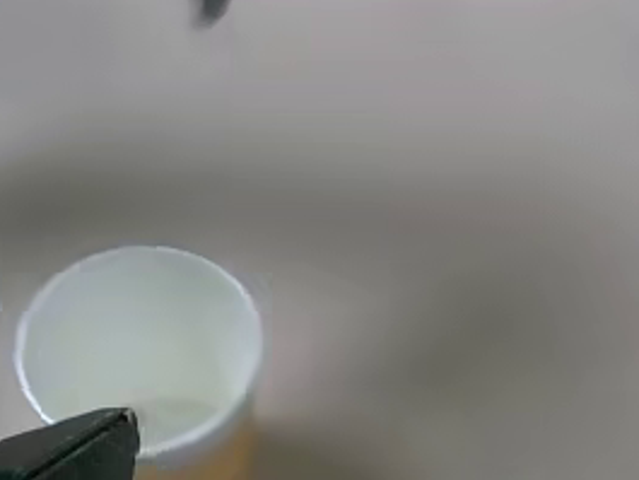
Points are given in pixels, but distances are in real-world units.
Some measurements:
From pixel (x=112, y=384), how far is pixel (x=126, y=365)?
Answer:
It's about 0.9 cm.
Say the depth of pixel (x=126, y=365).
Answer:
33.2 cm, roughly.
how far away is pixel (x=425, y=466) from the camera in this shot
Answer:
Pixel (x=425, y=466) sits about 35.4 cm away.
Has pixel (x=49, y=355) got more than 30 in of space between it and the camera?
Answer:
No
